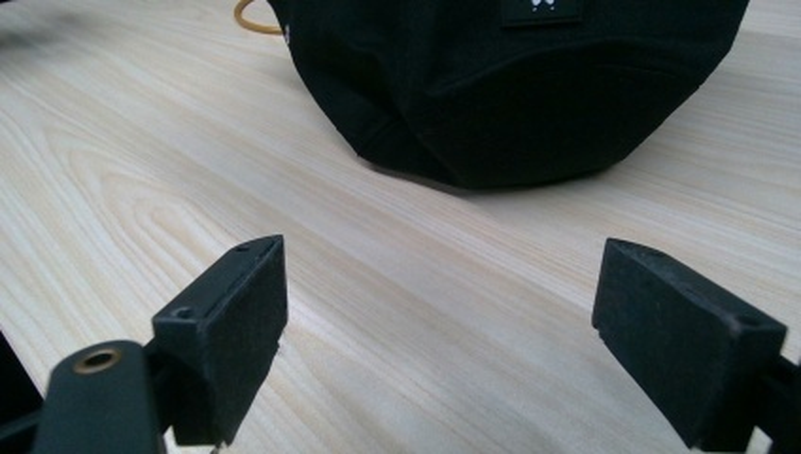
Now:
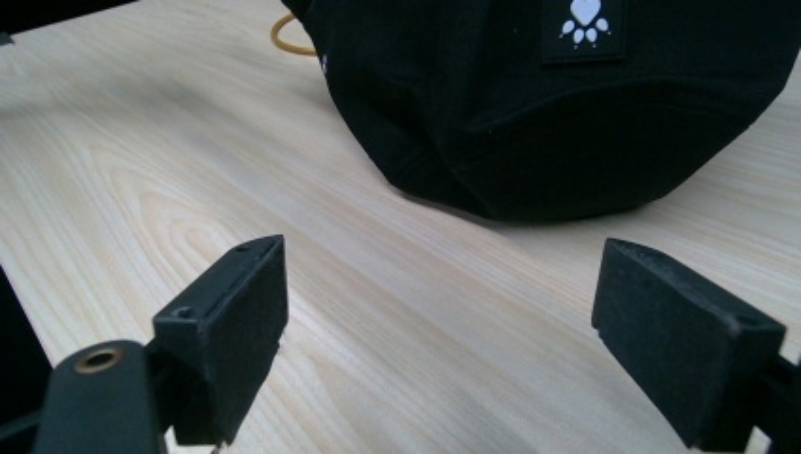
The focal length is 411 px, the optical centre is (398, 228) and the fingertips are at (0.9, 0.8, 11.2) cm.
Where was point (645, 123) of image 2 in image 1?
[601, 85]
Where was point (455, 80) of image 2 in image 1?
[417, 43]
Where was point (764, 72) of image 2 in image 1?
[712, 33]
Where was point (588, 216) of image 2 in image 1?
[553, 181]
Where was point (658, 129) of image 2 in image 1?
[614, 90]
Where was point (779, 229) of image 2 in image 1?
[731, 189]
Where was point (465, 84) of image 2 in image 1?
[427, 47]
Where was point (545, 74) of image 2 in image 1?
[505, 36]
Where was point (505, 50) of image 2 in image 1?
[465, 12]
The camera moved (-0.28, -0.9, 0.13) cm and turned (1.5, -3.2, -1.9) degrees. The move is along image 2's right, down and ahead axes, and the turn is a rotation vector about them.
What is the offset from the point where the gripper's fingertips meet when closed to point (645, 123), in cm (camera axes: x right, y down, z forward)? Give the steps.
Match in image 1: (601, 85)
Lens distortion: small
With the camera's turn undone = (601, 85) rotated by (-1.5, 3.2, 1.9) degrees = (633, 100)
Parallax in y = 100 - 123 = -23 px
Pixels from centre = 100 - 228 = -128 px
Depth = (focal length * move down - pixels from centre * move ahead) / parallax = (411 * (-0.9) - (-128) * 0.13) / (-23) = (-369.9 - (-16.64)) / (-23) = -353.26 / (-23) = 15.4 cm
Right of the camera = (x - centre x) * depth / focal length = (645 - 398) * 15.4 / 411 = 9.3 cm
Down from the camera = (y - centre y) * depth / focal length = (123 - 228) * 15.4 / 411 = -3.9 cm
From the fingertips = (right, down, depth) - fingertips = (9.3, -3.9, 15.4) - (0.9, 0.8, 11.2) = (8.4, -4.7, 4.2) cm
Between the fingers? no
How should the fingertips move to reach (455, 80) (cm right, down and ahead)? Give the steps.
Match in image 1: (417, 43)
Lens distortion: small
With the camera's turn undone = (417, 43) rotated by (-1.5, 3.2, 1.9) degrees = (446, 56)
Parallax in y = 56 - 80 = -24 px
Pixels from centre = 56 - 228 = -172 px
Depth = (focal length * move down - pixels from centre * move ahead) / parallax = (411 * (-0.9) - (-172) * 0.13) / (-24) = (-369.9 - (-22.36)) / (-24) = -347.54 / (-24) = 14.5 cm
Right of the camera = (x - centre x) * depth / focal length = (455 - 398) * 14.5 / 411 = 2.0 cm
Down from the camera = (y - centre y) * depth / focal length = (80 - 228) * 14.5 / 411 = -5.2 cm
From the fingertips = (right, down, depth) - fingertips = (2.0, -5.2, 14.5) - (0.9, 0.8, 11.2) = (1.1, -6.0, 3.3) cm
Between the fingers? no
